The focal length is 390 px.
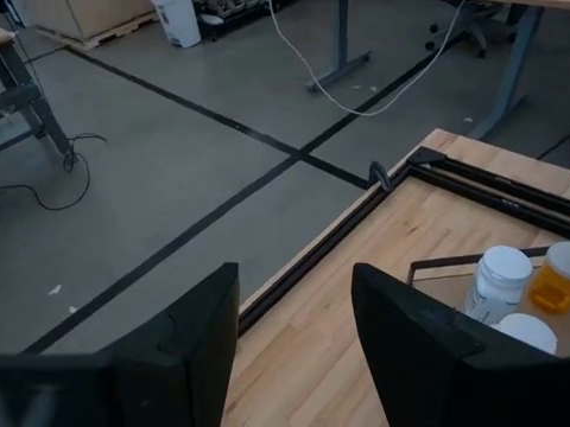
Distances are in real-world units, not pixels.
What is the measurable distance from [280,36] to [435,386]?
164.45 inches

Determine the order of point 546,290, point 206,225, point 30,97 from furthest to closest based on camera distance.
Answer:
point 30,97 → point 206,225 → point 546,290

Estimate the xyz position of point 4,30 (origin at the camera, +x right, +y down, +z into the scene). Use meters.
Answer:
(-1.523, -0.995, 1.996)

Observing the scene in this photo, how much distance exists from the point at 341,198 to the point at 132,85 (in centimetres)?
234.0

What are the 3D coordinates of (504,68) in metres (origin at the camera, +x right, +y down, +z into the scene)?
(1.643, -1.093, 2.958)

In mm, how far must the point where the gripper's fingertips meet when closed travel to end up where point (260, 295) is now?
514

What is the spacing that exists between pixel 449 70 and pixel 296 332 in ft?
9.892

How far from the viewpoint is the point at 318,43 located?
3628 mm

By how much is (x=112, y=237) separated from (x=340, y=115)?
1.665 meters

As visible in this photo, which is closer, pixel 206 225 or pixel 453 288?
pixel 453 288

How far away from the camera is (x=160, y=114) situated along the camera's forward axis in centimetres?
290.4

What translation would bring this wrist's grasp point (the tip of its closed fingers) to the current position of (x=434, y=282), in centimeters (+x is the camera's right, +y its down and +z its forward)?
(16.1, 5.8, 32.6)

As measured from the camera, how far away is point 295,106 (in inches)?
111.00

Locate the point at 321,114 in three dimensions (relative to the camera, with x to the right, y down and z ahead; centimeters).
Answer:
(24.8, -69.1, 270.2)

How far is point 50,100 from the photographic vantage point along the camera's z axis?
3253 millimetres

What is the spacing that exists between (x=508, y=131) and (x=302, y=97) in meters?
1.377

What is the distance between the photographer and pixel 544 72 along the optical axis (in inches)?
109.58

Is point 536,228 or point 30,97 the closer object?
point 536,228

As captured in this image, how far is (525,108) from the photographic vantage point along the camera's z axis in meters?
2.489

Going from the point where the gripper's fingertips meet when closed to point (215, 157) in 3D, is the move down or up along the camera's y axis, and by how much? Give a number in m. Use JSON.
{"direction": "up", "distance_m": 0.378}

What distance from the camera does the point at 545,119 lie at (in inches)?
93.82

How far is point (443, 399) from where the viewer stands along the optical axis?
65 millimetres

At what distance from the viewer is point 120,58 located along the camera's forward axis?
3841mm

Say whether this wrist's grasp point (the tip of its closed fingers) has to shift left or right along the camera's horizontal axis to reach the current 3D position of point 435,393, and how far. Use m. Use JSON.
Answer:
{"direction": "right", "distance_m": 0.022}

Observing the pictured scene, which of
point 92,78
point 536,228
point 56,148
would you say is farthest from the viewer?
point 92,78

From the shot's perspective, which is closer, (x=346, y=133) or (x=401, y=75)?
(x=346, y=133)

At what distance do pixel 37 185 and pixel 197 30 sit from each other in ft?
7.943
